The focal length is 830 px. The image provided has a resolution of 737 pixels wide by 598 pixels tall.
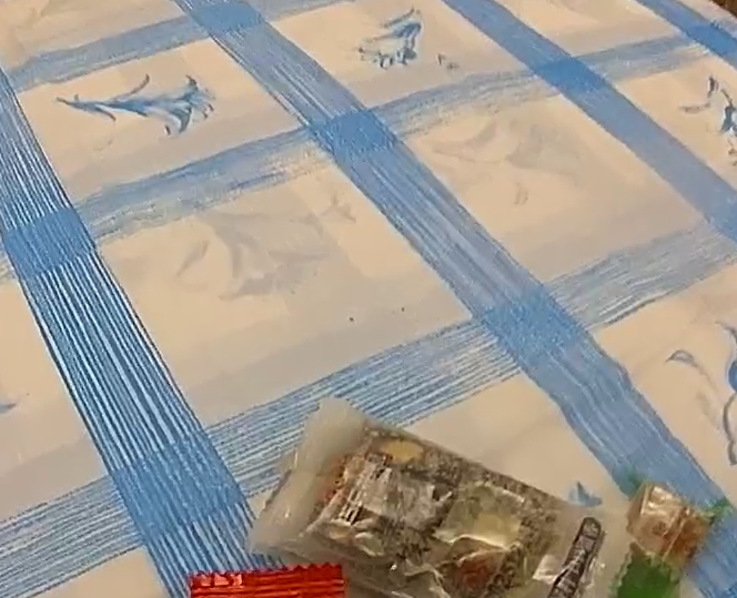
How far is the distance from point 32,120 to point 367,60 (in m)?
0.146

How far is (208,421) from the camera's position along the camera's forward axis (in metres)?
0.225

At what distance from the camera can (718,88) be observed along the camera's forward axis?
0.379 m

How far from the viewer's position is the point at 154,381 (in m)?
0.234

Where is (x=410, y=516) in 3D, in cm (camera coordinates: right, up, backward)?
(1.0, -5.0, -18.7)

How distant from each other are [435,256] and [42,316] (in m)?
0.129

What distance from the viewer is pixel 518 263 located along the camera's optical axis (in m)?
0.278

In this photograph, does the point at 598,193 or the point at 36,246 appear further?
the point at 598,193

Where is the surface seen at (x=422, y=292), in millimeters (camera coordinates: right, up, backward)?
(17, 2, -266)

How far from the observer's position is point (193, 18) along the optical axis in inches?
15.05

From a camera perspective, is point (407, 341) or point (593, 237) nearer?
point (407, 341)

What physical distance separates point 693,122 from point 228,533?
27.8 cm

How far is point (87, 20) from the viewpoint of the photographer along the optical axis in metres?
0.380

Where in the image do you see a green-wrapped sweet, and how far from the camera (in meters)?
[664, 545], 0.194 meters

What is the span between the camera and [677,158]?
1.091 ft

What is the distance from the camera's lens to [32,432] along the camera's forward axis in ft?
0.717

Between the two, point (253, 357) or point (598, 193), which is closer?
point (253, 357)
